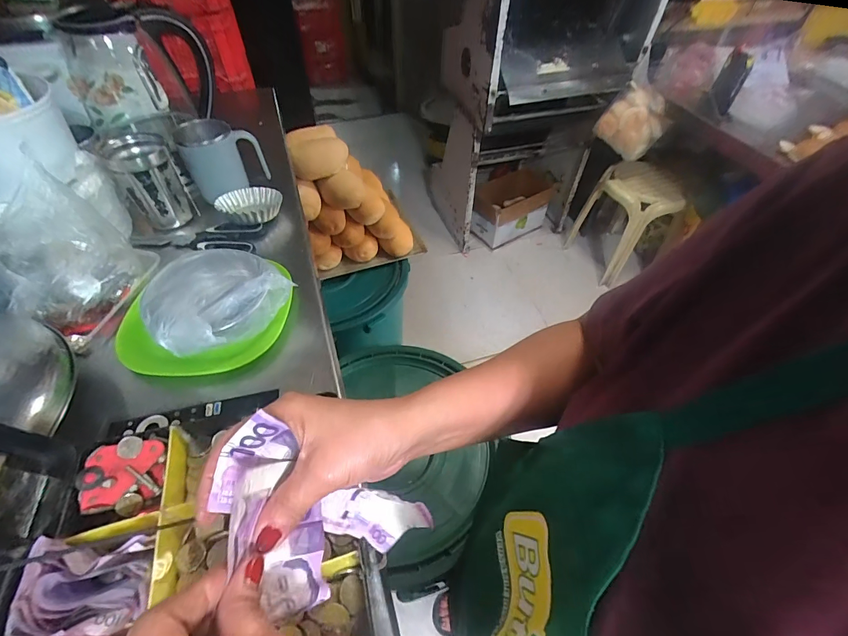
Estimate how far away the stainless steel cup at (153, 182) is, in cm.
58.6
